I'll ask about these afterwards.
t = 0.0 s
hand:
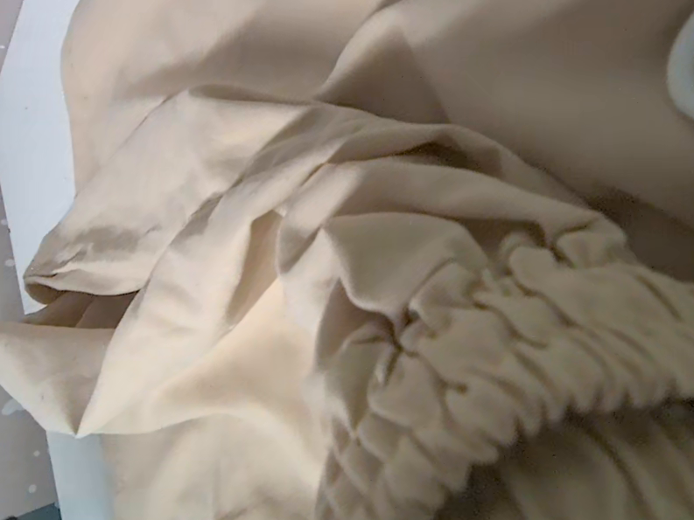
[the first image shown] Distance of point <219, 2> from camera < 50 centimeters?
yep

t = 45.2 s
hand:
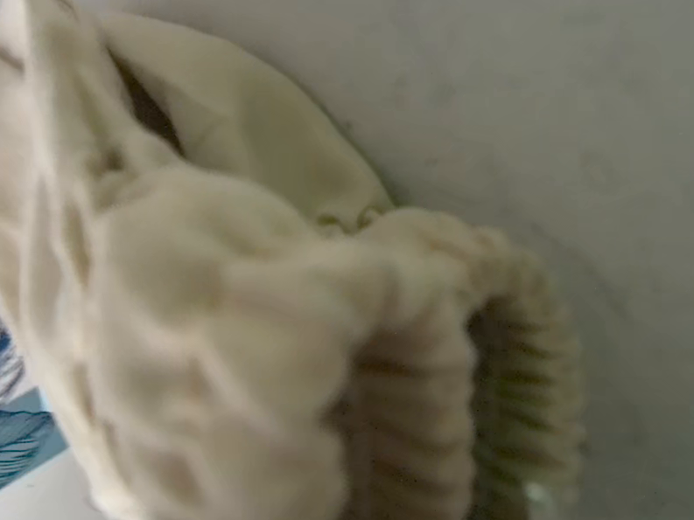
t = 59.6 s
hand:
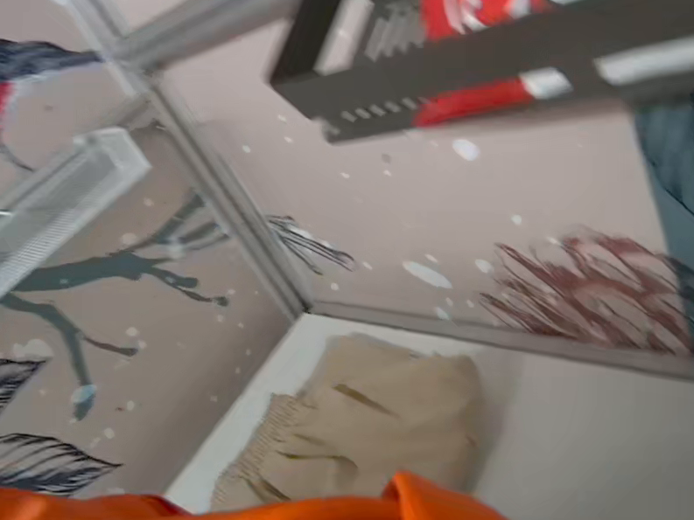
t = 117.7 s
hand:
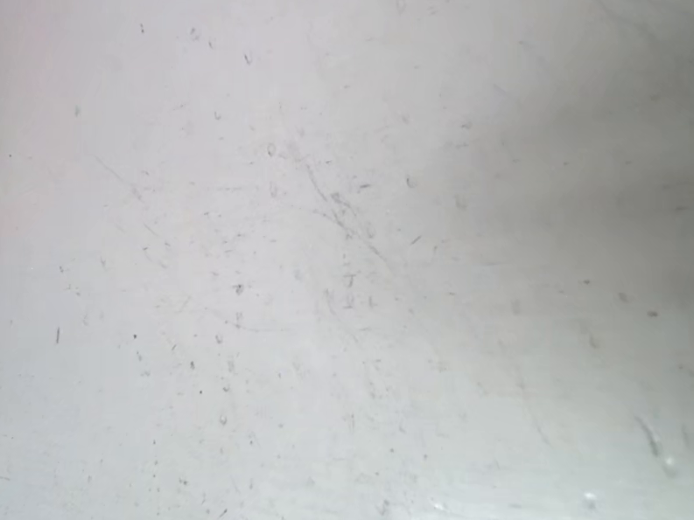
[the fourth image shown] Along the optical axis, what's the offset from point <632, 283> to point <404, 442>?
approx. 4.2 centimeters

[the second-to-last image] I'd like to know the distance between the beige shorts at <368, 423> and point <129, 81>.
approx. 49.3 centimeters

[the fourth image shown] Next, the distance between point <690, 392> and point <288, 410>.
approx. 12.5 centimeters

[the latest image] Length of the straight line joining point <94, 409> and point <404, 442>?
approx. 17.3 centimeters

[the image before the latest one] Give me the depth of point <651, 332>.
approx. 55.3 centimeters

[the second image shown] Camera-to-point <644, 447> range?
approx. 7.2 centimeters

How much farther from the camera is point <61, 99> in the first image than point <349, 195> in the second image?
40.5 centimeters

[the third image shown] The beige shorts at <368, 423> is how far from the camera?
approx. 58.8 centimeters

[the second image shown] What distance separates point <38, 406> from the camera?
approx. 75.0 centimeters

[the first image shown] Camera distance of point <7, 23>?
approx. 62.5 centimeters

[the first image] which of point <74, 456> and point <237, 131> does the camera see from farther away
point <74, 456>

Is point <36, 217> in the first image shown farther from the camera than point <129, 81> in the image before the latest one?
nope

